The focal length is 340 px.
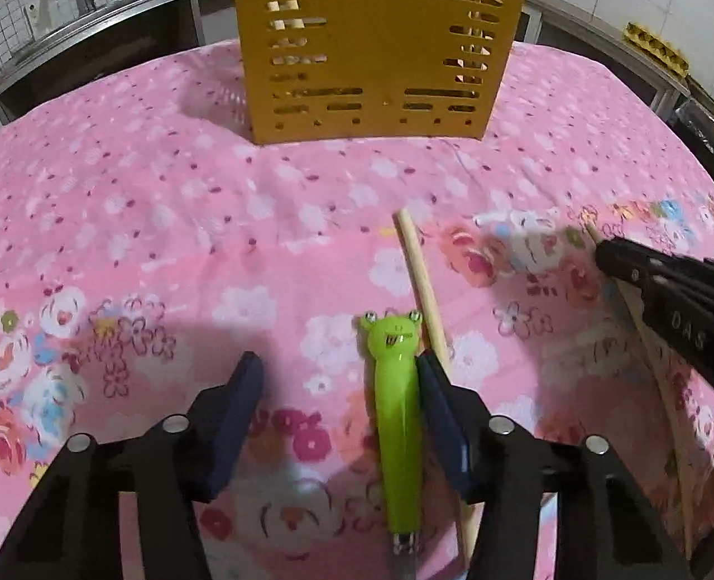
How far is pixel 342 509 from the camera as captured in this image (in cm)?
10.0

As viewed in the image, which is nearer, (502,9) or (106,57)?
(502,9)

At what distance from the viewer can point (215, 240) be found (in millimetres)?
147

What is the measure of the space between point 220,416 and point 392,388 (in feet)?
0.18

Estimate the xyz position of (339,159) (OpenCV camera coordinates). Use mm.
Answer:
(-9, -71, 179)

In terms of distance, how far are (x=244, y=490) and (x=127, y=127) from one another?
0.24m

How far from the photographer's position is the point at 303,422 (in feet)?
0.37

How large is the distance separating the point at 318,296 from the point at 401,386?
50 mm

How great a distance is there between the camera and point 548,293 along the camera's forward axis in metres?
0.15

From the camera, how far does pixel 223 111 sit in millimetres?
197

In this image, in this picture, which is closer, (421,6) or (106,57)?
(421,6)

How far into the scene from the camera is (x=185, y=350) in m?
0.12

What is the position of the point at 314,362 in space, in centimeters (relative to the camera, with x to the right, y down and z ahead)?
(-1.5, 2.7, 12.5)

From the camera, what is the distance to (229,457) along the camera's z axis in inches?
2.98

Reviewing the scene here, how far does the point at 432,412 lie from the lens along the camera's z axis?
0.325ft

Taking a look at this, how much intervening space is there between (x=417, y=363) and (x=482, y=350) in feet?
0.11

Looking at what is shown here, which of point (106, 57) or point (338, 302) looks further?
point (106, 57)

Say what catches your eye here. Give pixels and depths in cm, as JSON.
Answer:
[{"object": "pink floral cloth", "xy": [114, 197], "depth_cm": 15.5}, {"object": "loose chopstick", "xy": [421, 287], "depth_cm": 14.1}, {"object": "frog utensil", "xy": [396, 421], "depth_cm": 10.7}]
